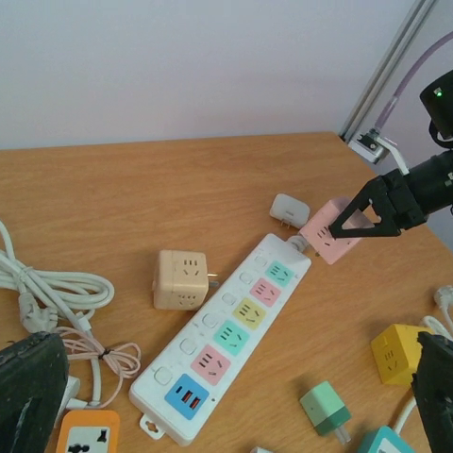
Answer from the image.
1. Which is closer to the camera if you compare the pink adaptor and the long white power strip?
the long white power strip
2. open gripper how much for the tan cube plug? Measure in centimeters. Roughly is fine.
6 cm
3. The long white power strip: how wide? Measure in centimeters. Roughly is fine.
8 cm
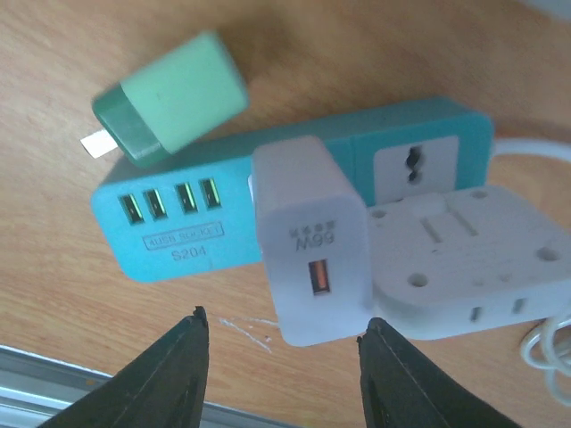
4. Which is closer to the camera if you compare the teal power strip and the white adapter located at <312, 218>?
the white adapter
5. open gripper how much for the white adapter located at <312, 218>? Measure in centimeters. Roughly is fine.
3 cm
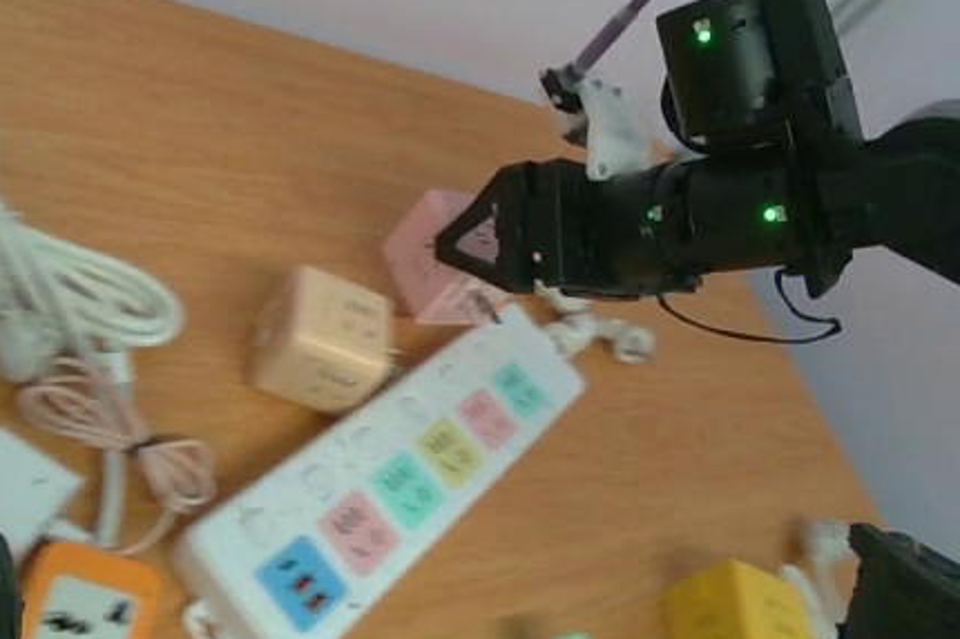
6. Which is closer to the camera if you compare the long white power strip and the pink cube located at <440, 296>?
the long white power strip
